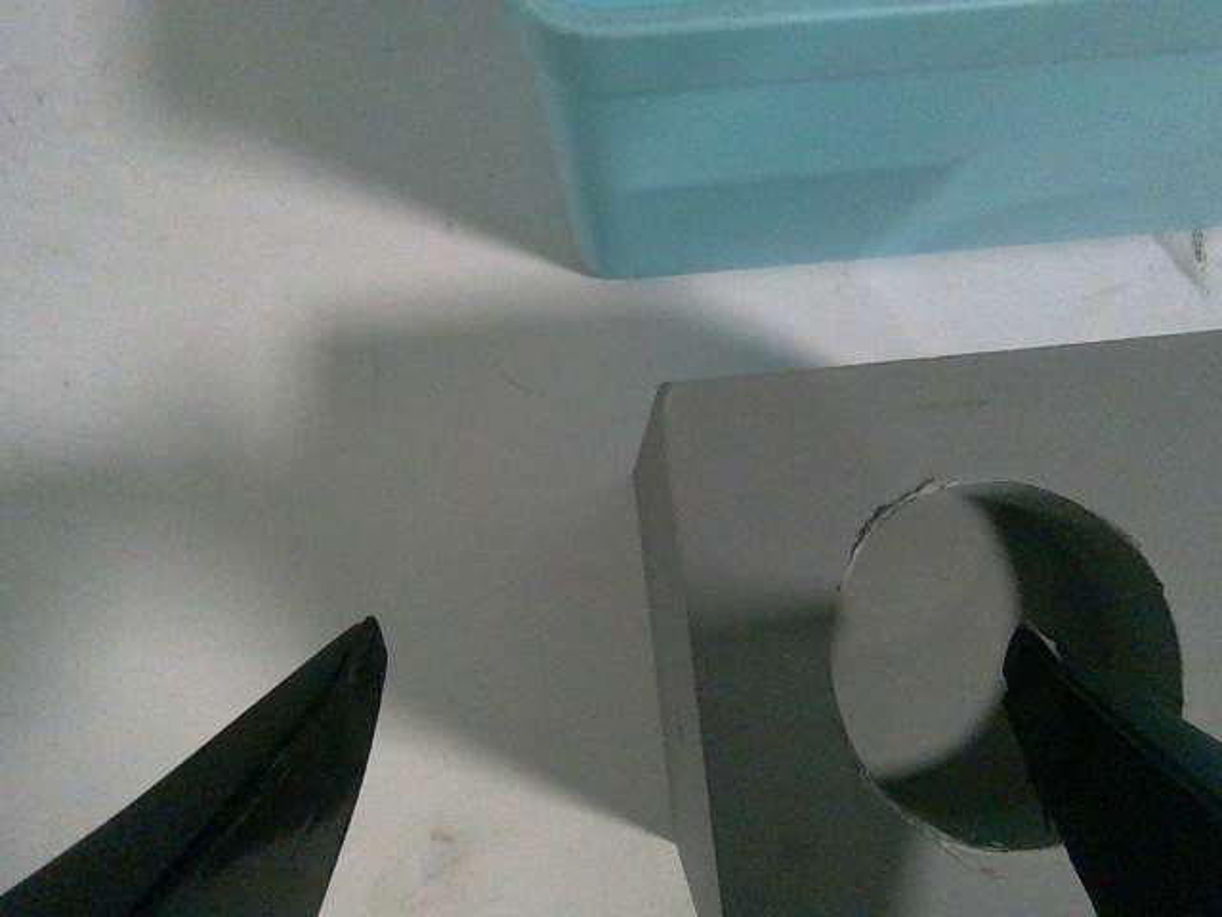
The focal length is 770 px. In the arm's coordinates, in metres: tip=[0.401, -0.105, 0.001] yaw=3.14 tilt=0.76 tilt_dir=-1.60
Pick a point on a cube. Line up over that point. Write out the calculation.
Cube: pixel (862, 480)
Spot straight below the gripper: (672, 631)
Error right in the image ≈ 0.027 m
Error up in the image ≈ 0.022 m
Image right, in the arm's axes = (cos(yaw), sin(yaw)) = (cos(3.14), sin(3.14)) = (-1.000, 0.002)
Image up, in the arm's axes = (-sin(yaw), cos(yaw)) = (-0.002, -1.000)
Move = error right × image right + error up × image up = 0.027 × (-1.000, 0.002) + 0.022 × (-0.002, -1.000) = (-0.027, -0.022) m
Target = tip + move = (0.401, -0.105) + (-0.027, -0.022) = (0.374, -0.127) m
Length of the move = √((-0.027)² + (-0.022)²) = 0.035 m
Lined up to begin with (within 0.02 m)? 0.035 ≥ 0.02, so no
